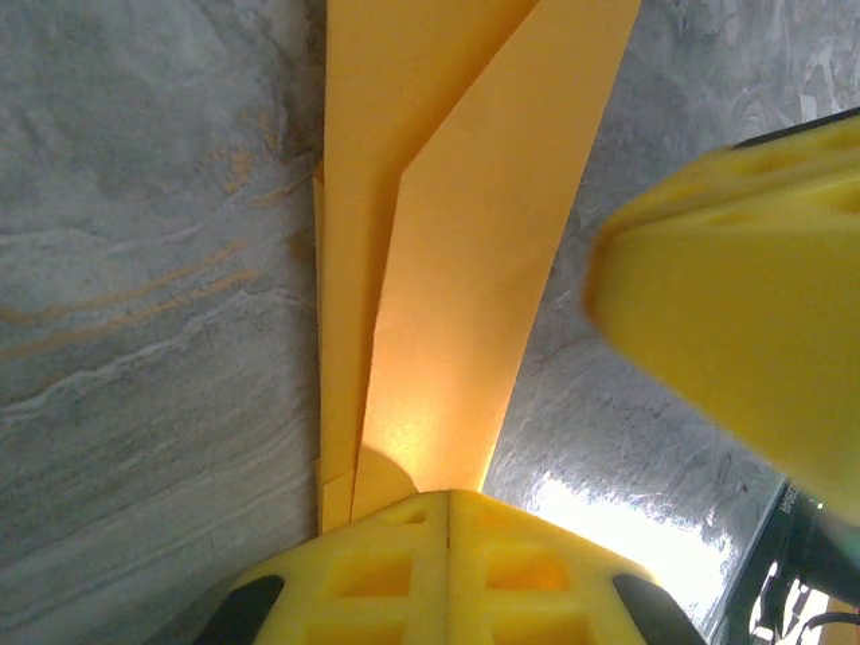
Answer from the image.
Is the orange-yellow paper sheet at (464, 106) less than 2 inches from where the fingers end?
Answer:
No
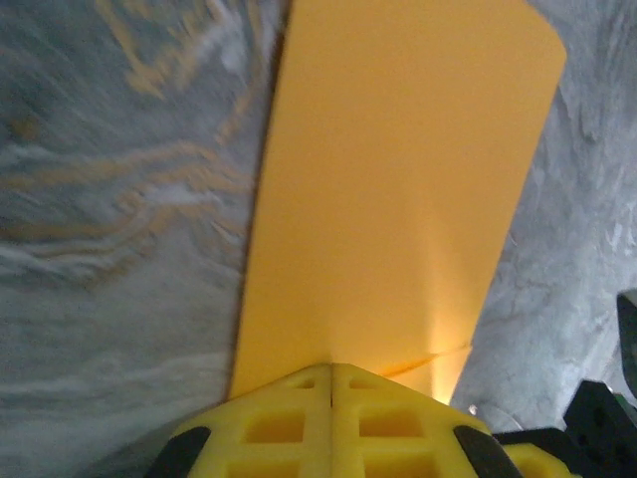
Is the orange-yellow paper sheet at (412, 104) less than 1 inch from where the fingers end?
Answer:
No
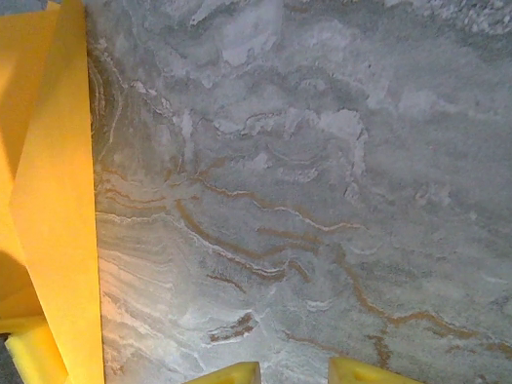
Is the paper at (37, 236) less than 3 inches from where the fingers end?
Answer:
No
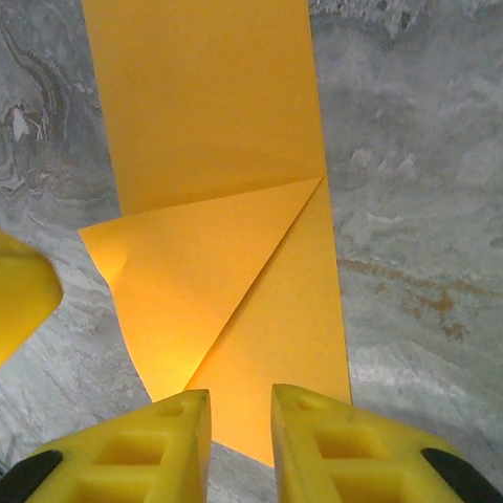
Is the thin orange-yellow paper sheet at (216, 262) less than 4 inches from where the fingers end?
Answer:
Yes
